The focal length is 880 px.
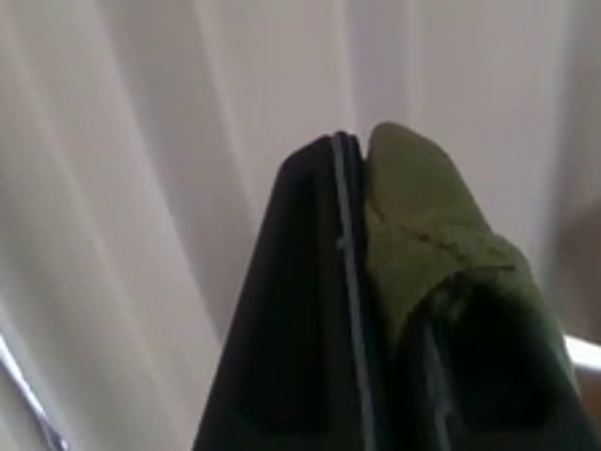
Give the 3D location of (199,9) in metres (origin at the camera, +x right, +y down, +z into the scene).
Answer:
(-0.080, -0.170, 0.680)

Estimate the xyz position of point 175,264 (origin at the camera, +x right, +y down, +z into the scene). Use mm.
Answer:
(-126, 37, 877)

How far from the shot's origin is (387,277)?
0.512 feet

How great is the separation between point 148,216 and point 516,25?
1.241 feet

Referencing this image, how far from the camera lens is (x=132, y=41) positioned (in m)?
0.69

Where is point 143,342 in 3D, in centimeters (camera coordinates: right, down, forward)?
(-16.8, 12.2, 93.2)

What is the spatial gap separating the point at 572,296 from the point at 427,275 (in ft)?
3.27

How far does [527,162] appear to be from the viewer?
89.8cm

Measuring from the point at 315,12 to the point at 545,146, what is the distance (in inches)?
12.18

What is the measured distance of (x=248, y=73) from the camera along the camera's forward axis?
2.411 feet

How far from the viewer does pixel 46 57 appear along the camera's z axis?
67.1 centimetres

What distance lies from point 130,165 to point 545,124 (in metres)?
0.41

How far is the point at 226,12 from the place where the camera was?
2.255 feet

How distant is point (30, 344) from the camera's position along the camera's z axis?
0.88m

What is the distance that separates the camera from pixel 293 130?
79.1 centimetres

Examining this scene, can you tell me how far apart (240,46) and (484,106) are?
0.831 ft

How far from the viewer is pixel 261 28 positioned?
711mm

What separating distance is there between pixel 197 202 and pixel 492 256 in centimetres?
68.5
